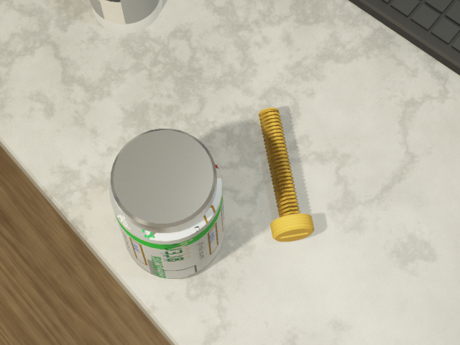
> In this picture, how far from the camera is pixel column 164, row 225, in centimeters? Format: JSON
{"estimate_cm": 67.3}
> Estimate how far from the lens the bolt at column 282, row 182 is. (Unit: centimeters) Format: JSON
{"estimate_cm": 78.0}
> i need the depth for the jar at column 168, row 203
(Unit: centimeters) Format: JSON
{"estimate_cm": 67.8}
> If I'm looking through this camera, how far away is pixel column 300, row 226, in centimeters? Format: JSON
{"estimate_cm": 76.1}
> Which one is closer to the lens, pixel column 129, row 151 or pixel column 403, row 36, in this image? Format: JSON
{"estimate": "pixel column 129, row 151"}
